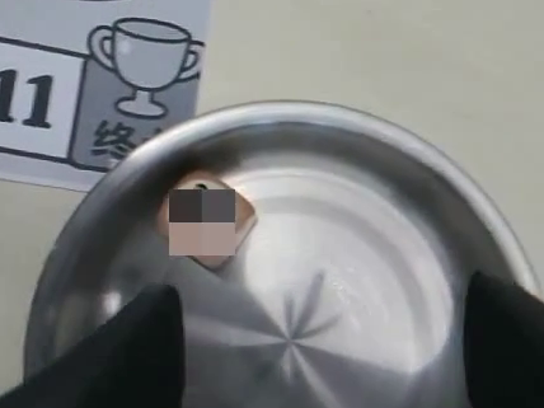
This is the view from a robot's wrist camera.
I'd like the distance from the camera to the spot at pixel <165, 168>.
Looks like 0.23 m.
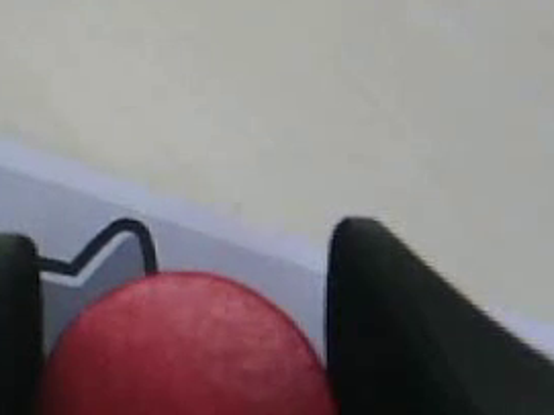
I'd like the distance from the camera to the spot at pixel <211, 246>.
Looks like 0.17 m.
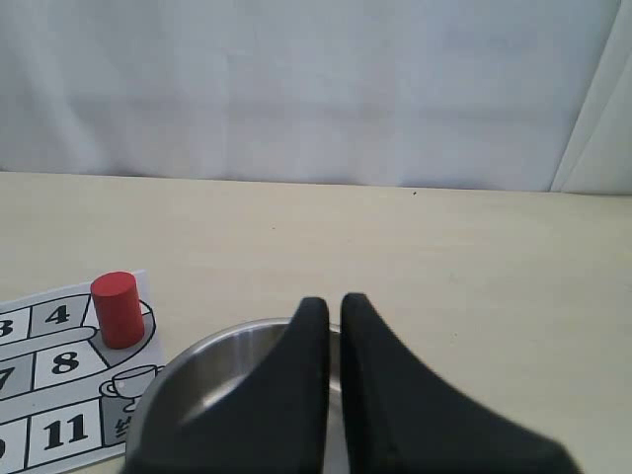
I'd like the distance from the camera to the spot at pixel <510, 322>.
Looks like 0.45 m.
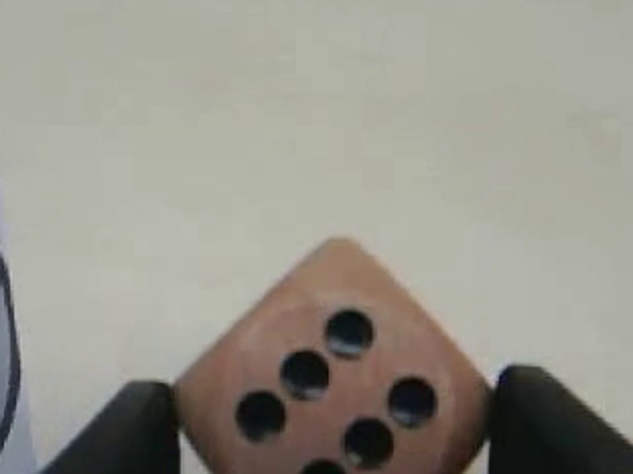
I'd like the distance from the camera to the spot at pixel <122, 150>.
Looks like 0.24 m.
